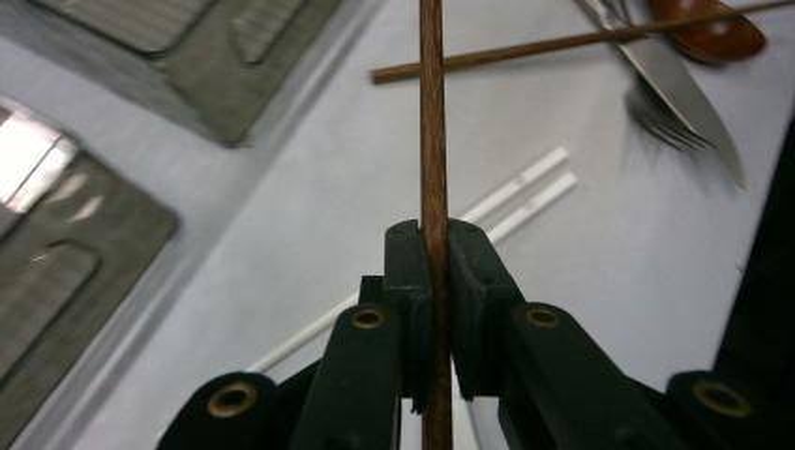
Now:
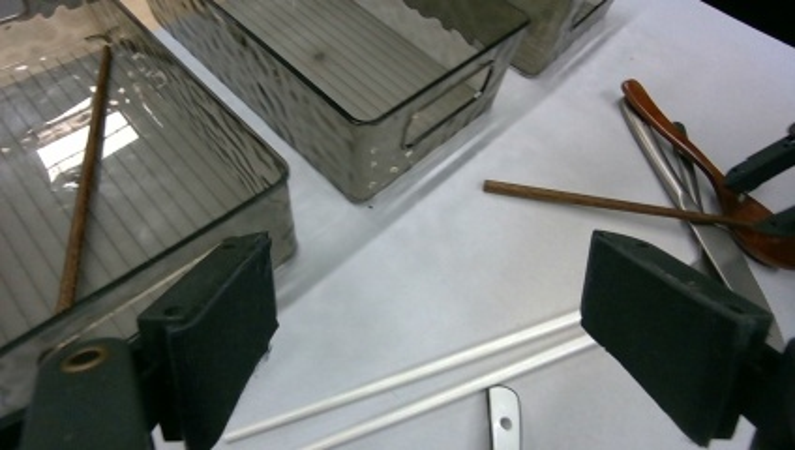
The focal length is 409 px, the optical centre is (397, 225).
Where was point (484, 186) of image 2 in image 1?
[373, 78]
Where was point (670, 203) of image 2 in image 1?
[593, 26]
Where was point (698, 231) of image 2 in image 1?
[628, 50]
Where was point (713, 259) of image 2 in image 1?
[649, 78]
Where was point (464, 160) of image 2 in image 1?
[343, 55]
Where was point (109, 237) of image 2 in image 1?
out of view
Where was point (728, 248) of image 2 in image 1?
[665, 59]
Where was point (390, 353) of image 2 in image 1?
[309, 297]
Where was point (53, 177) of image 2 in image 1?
out of view
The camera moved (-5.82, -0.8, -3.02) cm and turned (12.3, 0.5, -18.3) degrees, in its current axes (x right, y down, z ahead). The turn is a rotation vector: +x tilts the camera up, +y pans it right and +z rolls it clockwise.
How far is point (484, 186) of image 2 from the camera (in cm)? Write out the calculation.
Same point in image 1: (373, 78)
Lens distortion: small
Without the rotation = (373, 78) rotated by (-12.3, -0.5, 18.3) degrees = (402, 169)
Disparity in x = 402 - 484 = -82 px
Pixels from centre = 402 - 397 = 5 px
Depth = (focal length * move right - pixels from centre * move ahead) / disparity = (409 * (-5.82) - 5 * (-3.02)) / (-82) = (-2380.38 - (-15.1)) / (-82) = -2365.28 / (-82) = 28.8 cm
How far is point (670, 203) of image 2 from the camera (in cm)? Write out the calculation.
Same point in image 1: (593, 26)
Lens distortion: small
Without the rotation = (593, 26) rotated by (-12.3, -0.5, 18.3) degrees = (613, 189)
Disparity in x = 613 - 670 = -57 px
Pixels from centre = 613 - 397 = 216 px
Depth = (focal length * move right - pixels from centre * move ahead) / disparity = (409 * (-5.82) - 216 * (-3.02)) / (-57) = (-2380.38 - (-652.32)) / (-57) = -1728.06 / (-57) = 30.3 cm
